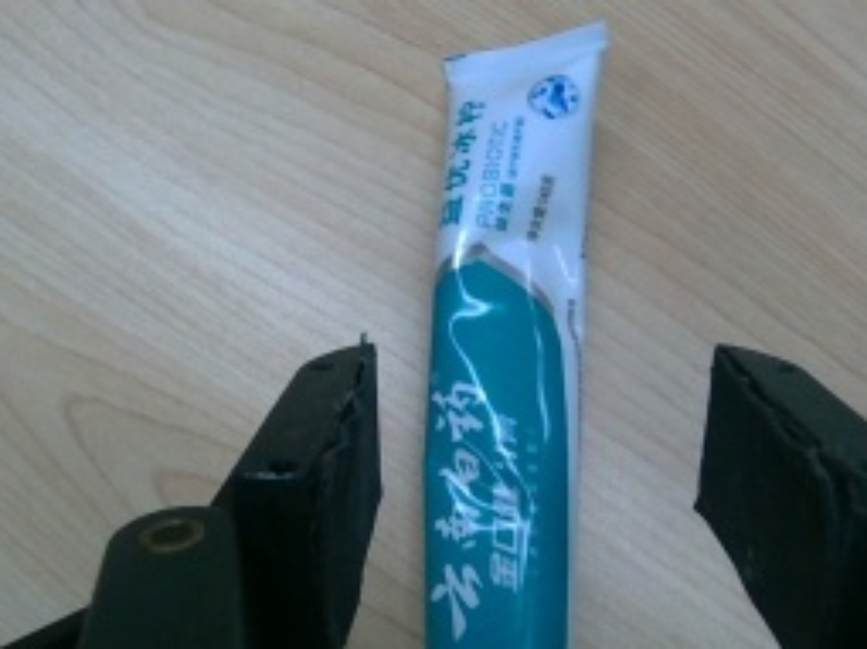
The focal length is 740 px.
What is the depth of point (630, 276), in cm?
20.1
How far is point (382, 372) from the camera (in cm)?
18.7
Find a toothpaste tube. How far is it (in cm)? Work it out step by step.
Pixel: (501, 463)
Edge pixels: (428, 387), (577, 395)
Apparent size = √((577 − 428)² + (395 − 387)²) = 149 px
Real size ≈ 3.5 cm
Distance from the camera = focal length × real size / apparent size = 740 × 3.5 / 149 = 17.4 cm
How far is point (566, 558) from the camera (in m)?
0.16
